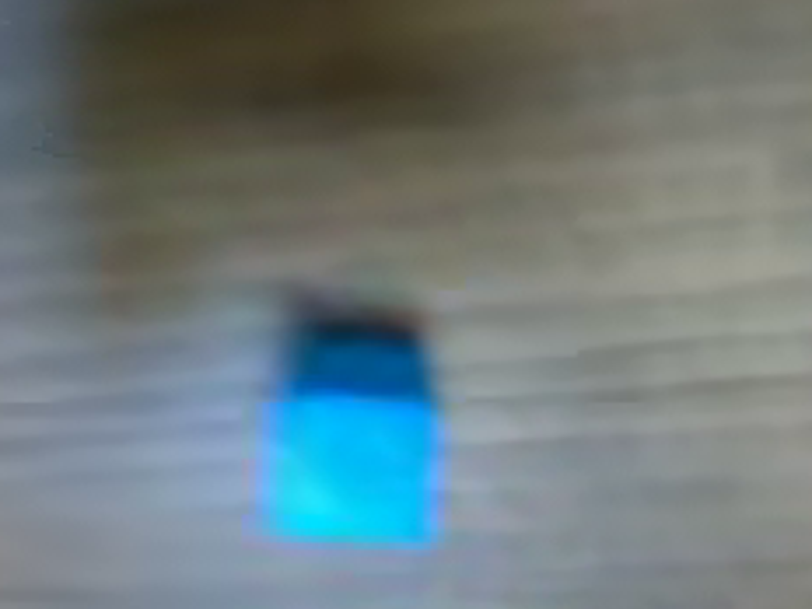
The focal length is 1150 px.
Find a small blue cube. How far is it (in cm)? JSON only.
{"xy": [355, 446], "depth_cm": 17.9}
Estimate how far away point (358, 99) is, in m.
0.184
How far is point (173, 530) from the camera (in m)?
0.213
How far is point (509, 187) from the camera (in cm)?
18.9
